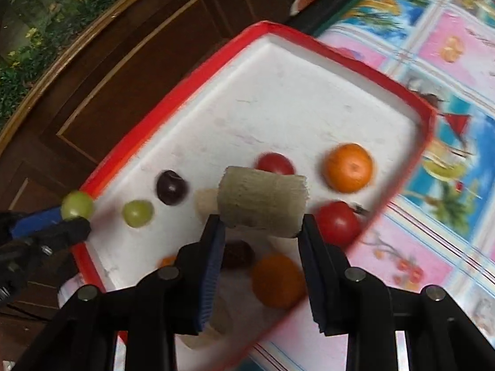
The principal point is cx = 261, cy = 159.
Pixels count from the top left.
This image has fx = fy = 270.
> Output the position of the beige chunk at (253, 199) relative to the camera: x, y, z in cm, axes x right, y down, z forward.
(-0.2, 1.9, 11.6)
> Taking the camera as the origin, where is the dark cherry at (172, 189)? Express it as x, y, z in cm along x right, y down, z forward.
(-6.9, 2.8, 20.9)
